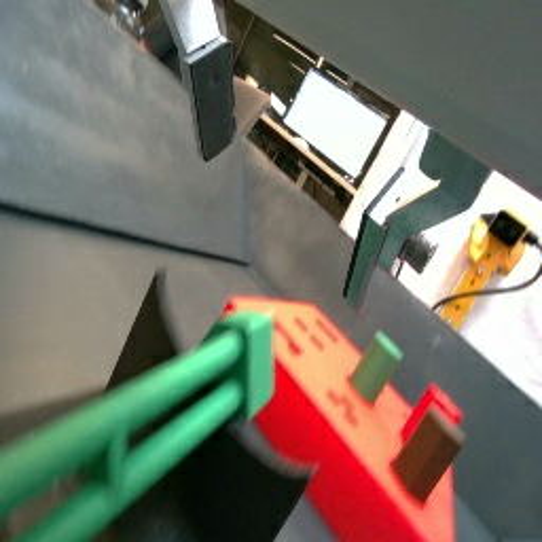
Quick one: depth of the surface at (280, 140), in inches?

Maybe 92.5 in.

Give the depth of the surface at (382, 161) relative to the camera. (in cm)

About 66.0 cm from the camera.

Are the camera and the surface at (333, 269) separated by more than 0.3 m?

yes

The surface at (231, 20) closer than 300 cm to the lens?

no

